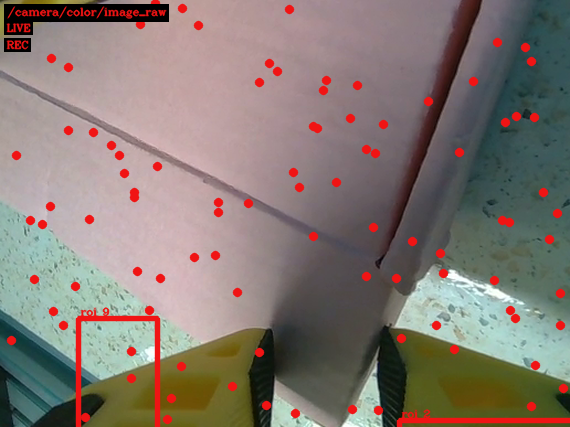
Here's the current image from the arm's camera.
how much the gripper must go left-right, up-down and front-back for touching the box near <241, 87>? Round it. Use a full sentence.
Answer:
Relative to the gripper's fingertips, the box near <241, 87> is positioned 0.02 m to the left, 0.05 m up and 0.02 m forward.
